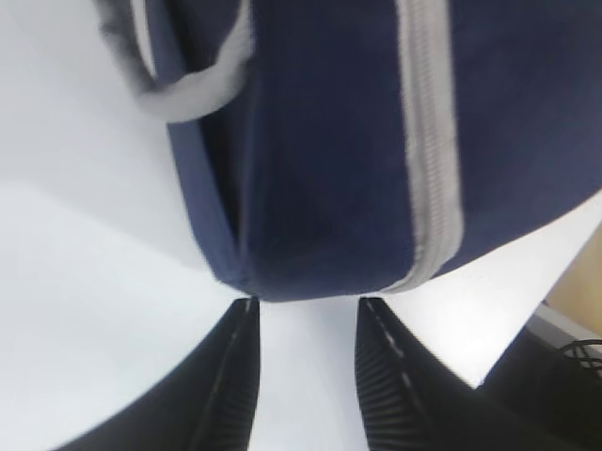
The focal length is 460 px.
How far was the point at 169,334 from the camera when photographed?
30.4cm

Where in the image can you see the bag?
[329, 141]

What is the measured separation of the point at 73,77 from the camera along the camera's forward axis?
0.300 metres

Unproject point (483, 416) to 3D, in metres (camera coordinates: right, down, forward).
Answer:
(0.027, 0.030, 0.068)

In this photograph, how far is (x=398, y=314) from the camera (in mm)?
331

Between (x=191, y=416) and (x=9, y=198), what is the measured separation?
0.279 m

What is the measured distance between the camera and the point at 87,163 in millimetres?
299

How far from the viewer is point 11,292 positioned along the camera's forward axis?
289mm

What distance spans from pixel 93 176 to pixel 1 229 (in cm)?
6.3

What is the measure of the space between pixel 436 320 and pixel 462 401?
0.909 feet

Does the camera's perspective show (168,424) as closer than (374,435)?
Yes

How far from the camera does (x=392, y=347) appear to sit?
9.0cm

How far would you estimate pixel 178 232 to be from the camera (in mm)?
307

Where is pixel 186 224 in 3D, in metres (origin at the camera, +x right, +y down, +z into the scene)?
(-0.076, 0.009, 0.307)

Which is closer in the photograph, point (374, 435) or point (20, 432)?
point (374, 435)

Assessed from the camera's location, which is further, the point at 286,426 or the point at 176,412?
the point at 286,426

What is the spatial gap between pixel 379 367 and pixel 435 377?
15 mm

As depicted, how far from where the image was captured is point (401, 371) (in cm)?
8.2
